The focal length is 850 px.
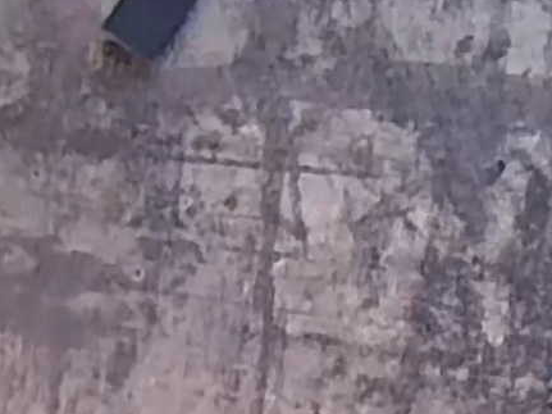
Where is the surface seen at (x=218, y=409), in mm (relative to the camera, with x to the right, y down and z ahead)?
(-17, 60, 249)

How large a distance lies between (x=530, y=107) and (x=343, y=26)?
57 mm

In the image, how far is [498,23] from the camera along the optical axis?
240 mm

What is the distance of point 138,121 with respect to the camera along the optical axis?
0.852 feet

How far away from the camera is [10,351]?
0.26m

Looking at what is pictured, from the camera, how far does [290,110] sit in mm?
250

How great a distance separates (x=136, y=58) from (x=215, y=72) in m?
0.02

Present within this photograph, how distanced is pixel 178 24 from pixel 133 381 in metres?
0.11

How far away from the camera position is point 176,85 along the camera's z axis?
0.26 metres

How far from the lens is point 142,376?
25.5 centimetres

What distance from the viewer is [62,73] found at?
265mm

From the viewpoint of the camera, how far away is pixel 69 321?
260 mm

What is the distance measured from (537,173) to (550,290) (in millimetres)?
32

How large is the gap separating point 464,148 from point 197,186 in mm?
78

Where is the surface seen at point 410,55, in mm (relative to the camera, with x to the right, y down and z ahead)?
(38, -42, 244)

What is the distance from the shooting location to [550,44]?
23.6cm

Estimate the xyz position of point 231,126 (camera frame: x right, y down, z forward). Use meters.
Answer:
(-0.013, -0.023, 0.254)
